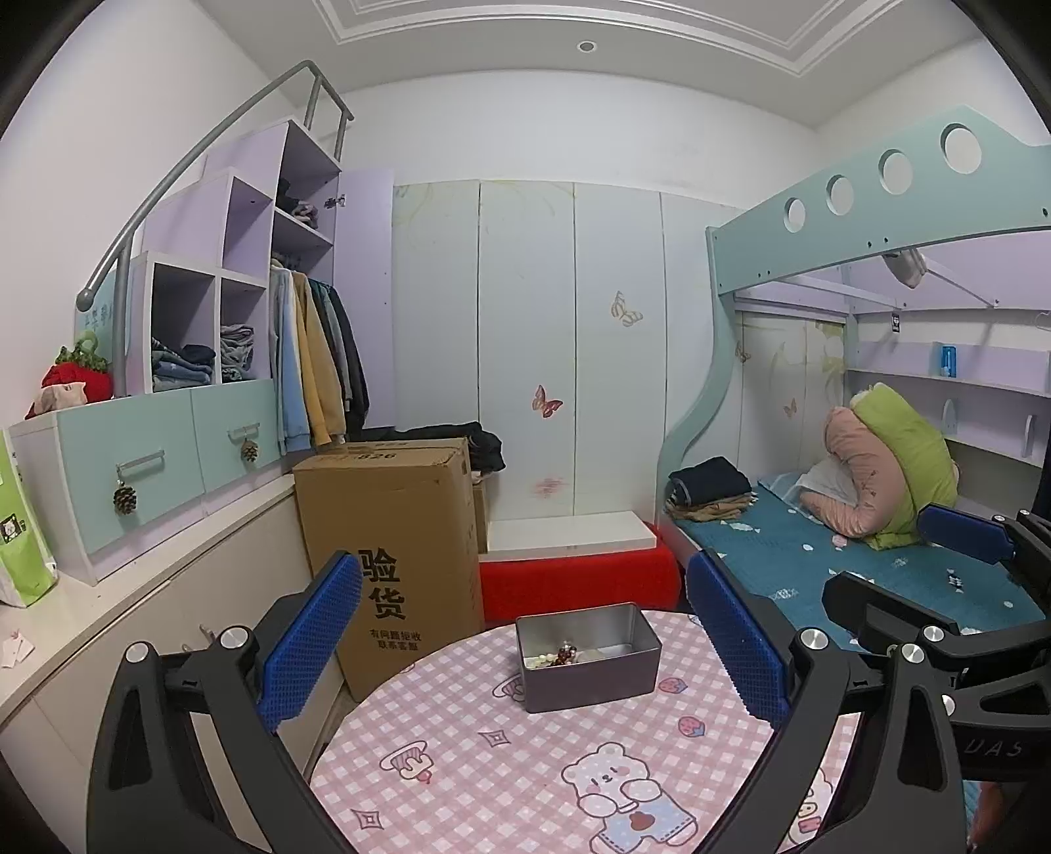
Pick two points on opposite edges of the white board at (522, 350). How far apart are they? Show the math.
True span ≈ 39.6 cm
Edges: (478, 350), (574, 350)
Apparent span = 574 − 478 = 96 px
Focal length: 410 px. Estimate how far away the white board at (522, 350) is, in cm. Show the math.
Distance = focal length × true span ÷ apparent span = 410 × 39.6 ÷ 96 = 169.1 cm
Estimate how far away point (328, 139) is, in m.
1.337
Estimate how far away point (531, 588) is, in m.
1.423
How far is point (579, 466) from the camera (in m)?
1.749
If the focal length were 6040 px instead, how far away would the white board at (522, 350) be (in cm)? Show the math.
Distance = focal length × true span ÷ apparent span = 6040 × 39.6 ÷ 96 = 2491.5 cm
